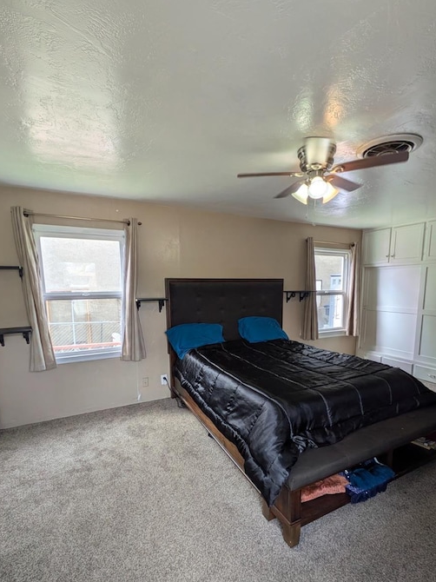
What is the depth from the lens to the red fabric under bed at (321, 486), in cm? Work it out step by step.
Edge pixels: (301, 493), (348, 482)
True span across the line of sight ≈ 30.8 cm
Apparent span = √((348 - 301)² + (493 - 482)²) = 48 px
Focal length ≈ 290 px
Depth = focal length × true span / apparent span = 290 × 30.8 / 48 = 186.1 cm
